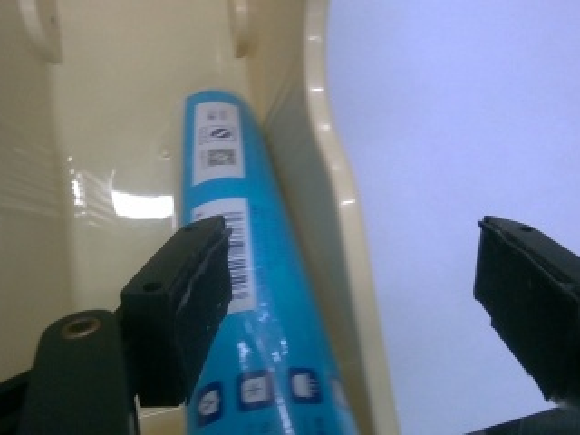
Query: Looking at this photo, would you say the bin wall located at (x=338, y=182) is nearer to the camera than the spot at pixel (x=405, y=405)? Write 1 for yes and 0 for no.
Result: 1
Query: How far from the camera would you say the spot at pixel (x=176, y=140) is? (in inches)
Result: 11.8 inches
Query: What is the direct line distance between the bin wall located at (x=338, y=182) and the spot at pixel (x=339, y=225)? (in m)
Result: 0.018 metres
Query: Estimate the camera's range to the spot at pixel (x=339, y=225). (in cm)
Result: 15.9 centimetres
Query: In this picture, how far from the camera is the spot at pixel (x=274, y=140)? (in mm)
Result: 239 millimetres
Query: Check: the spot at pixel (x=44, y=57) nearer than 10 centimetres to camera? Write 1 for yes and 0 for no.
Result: 0
